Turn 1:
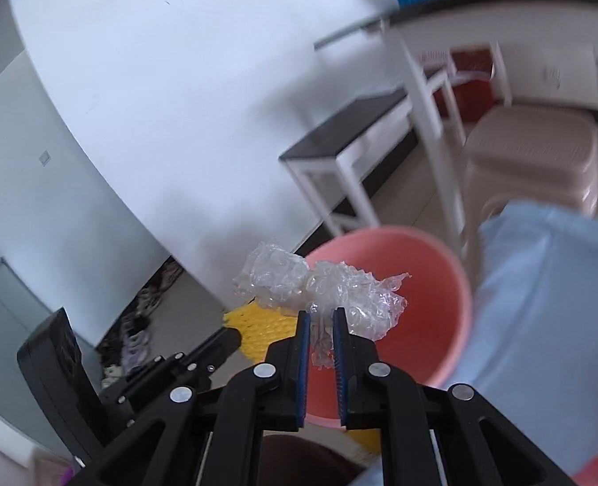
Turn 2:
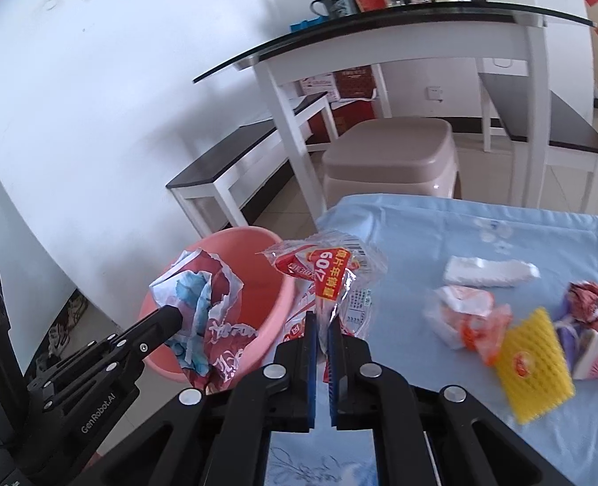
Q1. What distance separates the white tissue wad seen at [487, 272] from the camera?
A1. 21.8 centimetres

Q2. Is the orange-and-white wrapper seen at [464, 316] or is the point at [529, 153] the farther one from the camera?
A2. the point at [529, 153]

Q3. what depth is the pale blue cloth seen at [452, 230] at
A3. 28.0 centimetres

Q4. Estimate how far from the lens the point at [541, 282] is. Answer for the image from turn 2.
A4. 19.2 centimetres

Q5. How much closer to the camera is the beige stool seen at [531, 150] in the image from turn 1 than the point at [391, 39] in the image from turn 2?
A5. 7.9 centimetres

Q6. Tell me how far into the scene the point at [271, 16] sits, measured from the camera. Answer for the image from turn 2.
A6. 130.7 centimetres

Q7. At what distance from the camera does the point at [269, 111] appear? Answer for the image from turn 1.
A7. 93.6 centimetres

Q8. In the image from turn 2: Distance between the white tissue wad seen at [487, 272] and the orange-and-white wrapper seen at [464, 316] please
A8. 7.0 centimetres

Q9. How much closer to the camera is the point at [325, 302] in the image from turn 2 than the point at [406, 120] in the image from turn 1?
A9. 127.3 centimetres

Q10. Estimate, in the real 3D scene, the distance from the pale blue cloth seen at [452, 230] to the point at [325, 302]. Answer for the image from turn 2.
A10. 23.5 centimetres

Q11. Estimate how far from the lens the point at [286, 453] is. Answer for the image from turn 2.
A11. 17.6 centimetres

